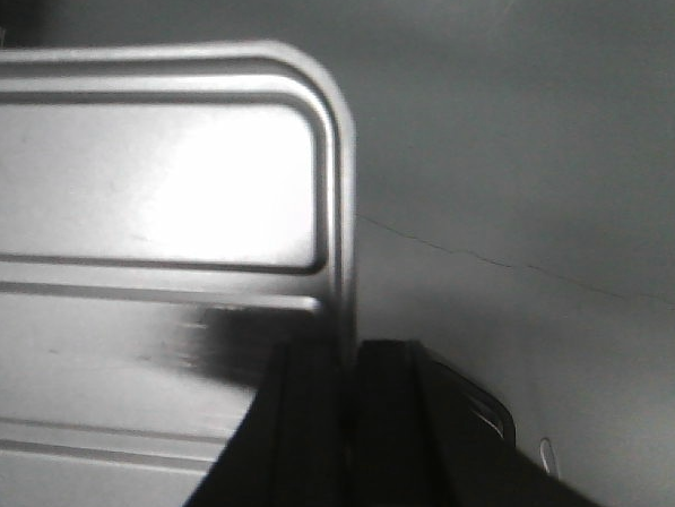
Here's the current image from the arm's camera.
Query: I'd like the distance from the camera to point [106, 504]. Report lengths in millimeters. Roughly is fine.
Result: 141
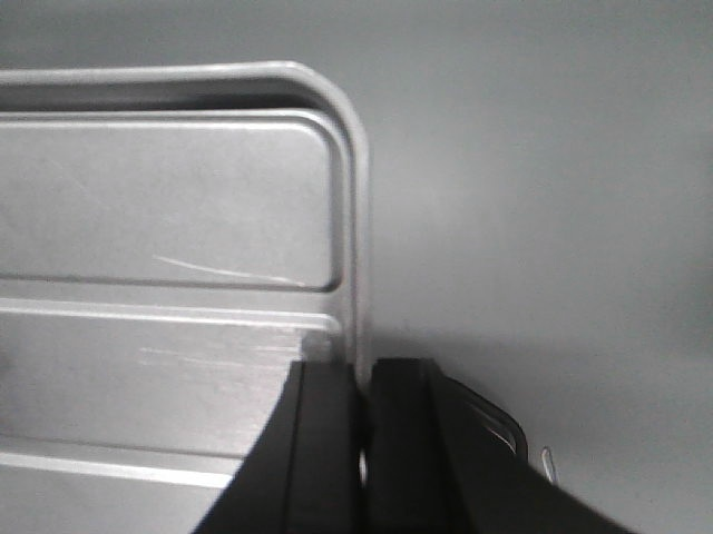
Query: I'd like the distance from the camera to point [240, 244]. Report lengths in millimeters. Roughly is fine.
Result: 125
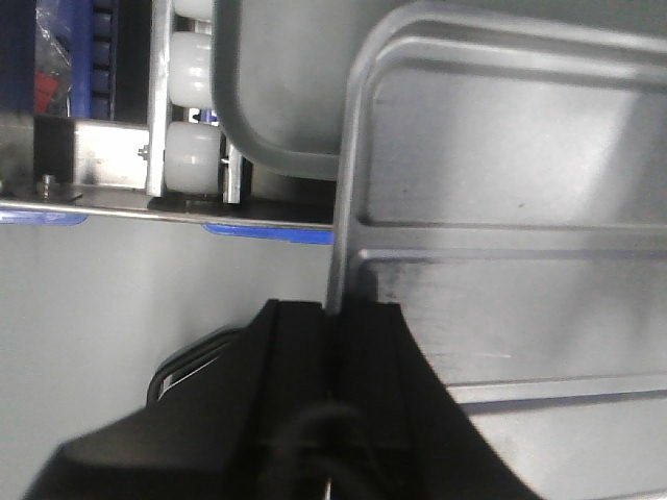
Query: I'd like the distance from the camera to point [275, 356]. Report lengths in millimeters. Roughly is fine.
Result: 98
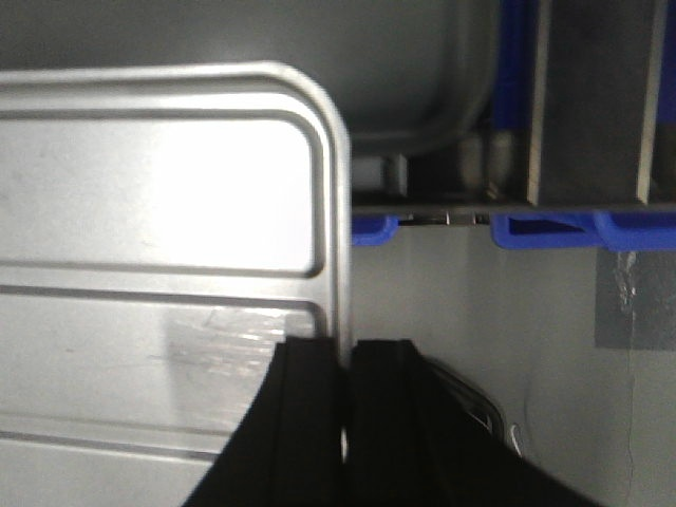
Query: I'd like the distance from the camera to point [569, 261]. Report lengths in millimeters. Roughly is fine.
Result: 919
